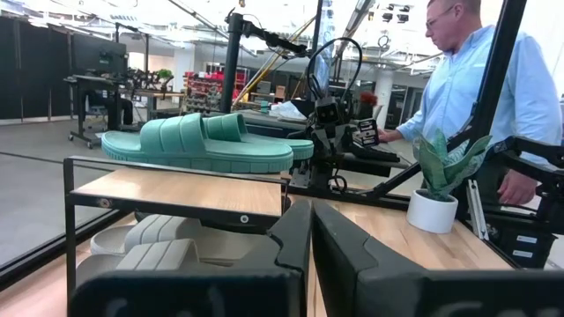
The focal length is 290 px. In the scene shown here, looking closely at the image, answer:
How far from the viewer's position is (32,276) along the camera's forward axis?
330 millimetres

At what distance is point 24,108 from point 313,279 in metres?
4.696

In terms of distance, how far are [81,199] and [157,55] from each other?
4338mm

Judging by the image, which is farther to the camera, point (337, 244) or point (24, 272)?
point (24, 272)

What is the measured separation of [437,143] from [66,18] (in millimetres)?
4841

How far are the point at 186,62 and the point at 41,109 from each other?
197.9cm

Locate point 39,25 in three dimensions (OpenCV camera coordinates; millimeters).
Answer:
(-3087, -1704, 3557)

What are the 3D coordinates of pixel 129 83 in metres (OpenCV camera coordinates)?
(-1.945, -0.983, 3.566)

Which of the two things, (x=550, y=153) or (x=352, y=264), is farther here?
(x=550, y=153)

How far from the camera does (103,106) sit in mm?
3633

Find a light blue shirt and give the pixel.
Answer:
(532,81)

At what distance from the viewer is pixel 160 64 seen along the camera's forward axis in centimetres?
402.0

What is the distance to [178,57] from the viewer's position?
3.979m

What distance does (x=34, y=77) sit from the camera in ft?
11.780

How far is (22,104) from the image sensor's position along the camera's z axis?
139.30 inches

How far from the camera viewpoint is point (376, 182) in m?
0.706

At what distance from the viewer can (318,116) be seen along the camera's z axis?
0.602 meters

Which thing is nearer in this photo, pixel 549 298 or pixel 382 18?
pixel 549 298
